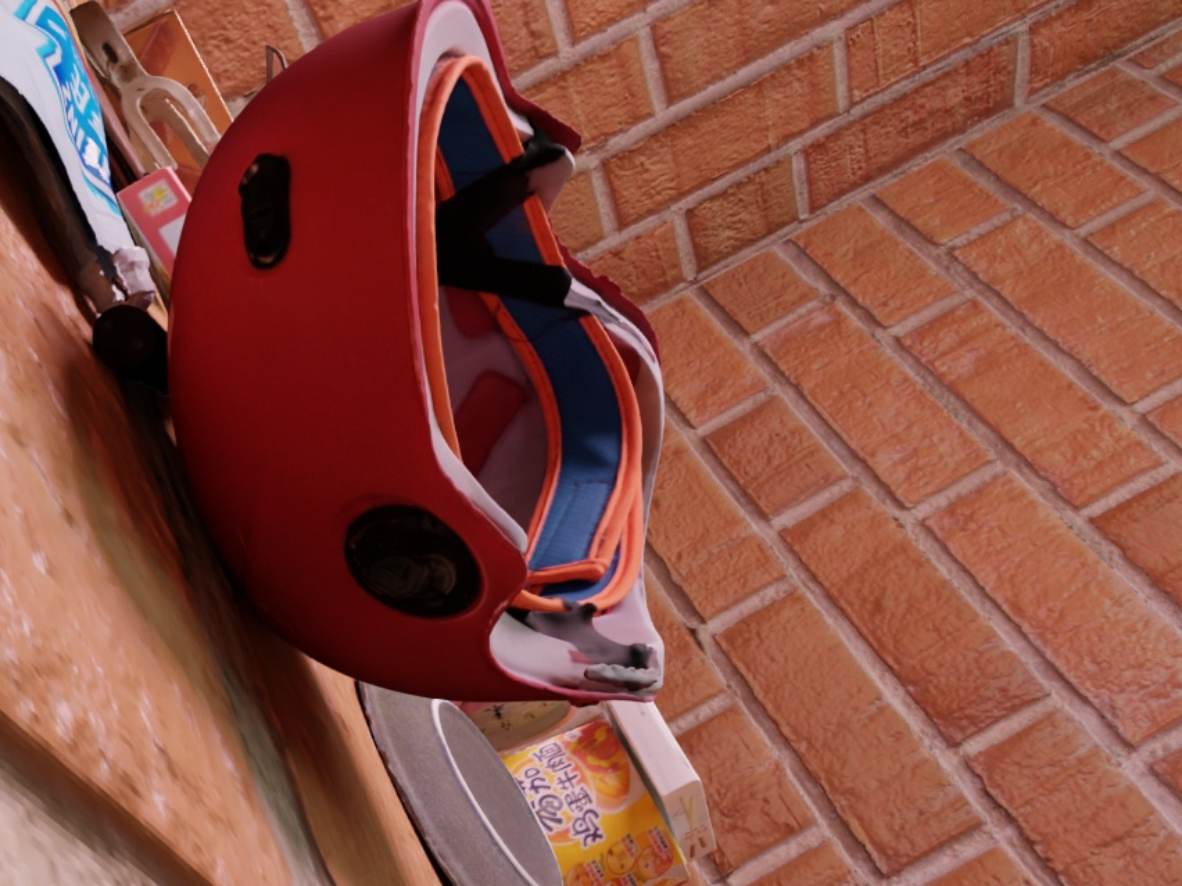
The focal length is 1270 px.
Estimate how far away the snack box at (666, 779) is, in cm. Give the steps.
Edges: (626, 701), (711, 852)
Physical size ≈ 10.8 cm
Apparent size = √((711 − 626)² + (852 − 701)²) = 173 px
Depth = focal length × physical size ÷ apparent size = 1270 × 10.8 ÷ 173 = 79.3 cm
